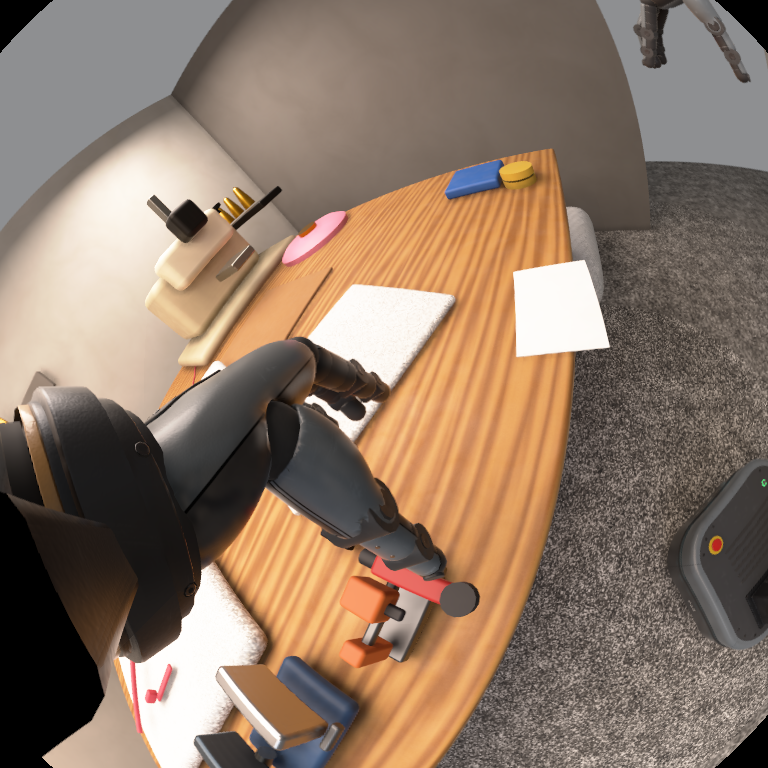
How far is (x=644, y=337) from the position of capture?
962 mm

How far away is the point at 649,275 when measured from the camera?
1.062 metres

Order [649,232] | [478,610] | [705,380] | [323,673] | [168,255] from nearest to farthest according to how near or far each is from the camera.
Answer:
[478,610], [323,673], [705,380], [168,255], [649,232]

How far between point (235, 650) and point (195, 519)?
50.7 centimetres

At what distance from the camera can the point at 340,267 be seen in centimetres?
93.5

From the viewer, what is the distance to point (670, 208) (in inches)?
44.20

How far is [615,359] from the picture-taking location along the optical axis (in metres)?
1.007

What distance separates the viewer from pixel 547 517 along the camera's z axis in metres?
0.282

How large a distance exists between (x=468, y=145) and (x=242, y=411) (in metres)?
1.881

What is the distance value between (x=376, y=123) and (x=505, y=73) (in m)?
0.804

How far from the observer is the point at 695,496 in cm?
58.0

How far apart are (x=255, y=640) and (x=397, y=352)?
0.541 m

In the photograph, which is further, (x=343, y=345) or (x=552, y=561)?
(x=552, y=561)

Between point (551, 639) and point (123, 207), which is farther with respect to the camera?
point (123, 207)

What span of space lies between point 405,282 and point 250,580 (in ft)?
2.298

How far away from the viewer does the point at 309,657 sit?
0.306m

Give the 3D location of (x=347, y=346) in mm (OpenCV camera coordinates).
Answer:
(-75, -77, 623)

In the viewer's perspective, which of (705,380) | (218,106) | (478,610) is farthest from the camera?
(218,106)

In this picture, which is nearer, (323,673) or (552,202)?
(323,673)

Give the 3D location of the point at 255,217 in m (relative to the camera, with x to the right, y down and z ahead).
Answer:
(-1.033, -1.339, 2.056)

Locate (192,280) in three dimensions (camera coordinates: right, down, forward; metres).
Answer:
(-0.862, -0.466, 1.134)

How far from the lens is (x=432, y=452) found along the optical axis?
0.408 metres

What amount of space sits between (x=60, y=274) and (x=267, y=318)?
1.572 metres
